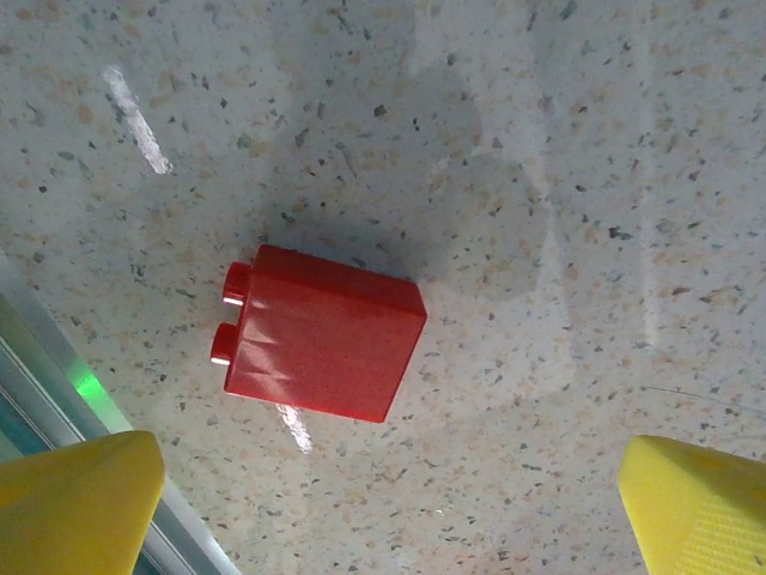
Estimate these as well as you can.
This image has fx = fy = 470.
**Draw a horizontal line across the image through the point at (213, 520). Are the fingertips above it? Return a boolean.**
true

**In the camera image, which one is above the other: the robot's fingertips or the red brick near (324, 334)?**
the red brick near (324, 334)

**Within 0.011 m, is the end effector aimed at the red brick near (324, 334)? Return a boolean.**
false

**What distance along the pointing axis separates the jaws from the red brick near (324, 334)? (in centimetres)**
1.6 cm

